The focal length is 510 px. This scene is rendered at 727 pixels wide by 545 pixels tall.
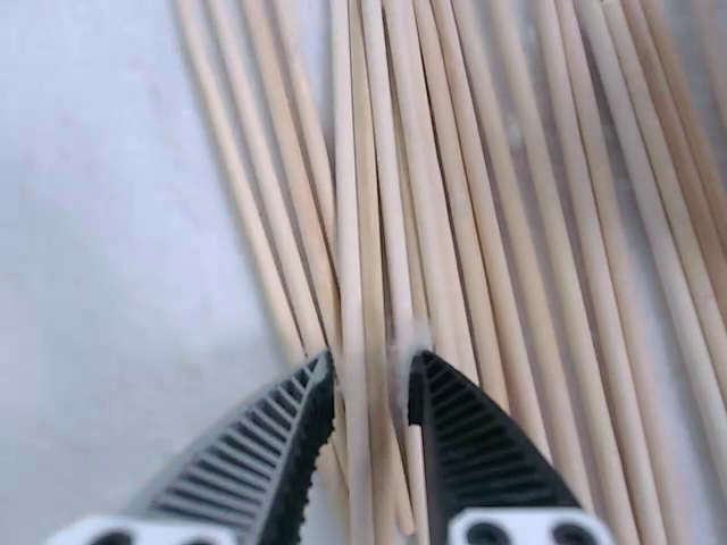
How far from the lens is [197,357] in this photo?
0.145 meters

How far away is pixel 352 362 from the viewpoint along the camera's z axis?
0.136 meters

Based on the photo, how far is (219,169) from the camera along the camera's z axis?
154mm

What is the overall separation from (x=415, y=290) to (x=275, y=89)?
7.5 cm

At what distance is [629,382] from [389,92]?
103 mm

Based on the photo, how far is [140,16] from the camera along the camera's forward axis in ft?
0.541

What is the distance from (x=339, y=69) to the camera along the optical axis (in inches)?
6.10

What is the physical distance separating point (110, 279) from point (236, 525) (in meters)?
0.099

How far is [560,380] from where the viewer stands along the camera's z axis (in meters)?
0.134

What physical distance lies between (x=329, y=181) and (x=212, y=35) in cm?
6.2

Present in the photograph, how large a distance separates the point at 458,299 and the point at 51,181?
128 millimetres

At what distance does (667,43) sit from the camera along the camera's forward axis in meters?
0.148

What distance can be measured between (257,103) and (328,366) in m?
0.086

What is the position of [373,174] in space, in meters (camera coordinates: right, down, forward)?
(0.002, -0.029, 0.148)

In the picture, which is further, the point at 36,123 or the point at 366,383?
the point at 36,123

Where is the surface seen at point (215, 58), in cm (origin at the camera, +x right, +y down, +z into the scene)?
(-4.7, -6.7, 16.1)

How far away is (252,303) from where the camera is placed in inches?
5.75

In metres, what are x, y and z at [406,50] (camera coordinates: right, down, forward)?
(0.012, -0.067, 0.154)

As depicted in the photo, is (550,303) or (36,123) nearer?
(550,303)

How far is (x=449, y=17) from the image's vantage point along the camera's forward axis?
15.5 cm

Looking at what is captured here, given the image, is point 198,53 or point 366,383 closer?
point 366,383
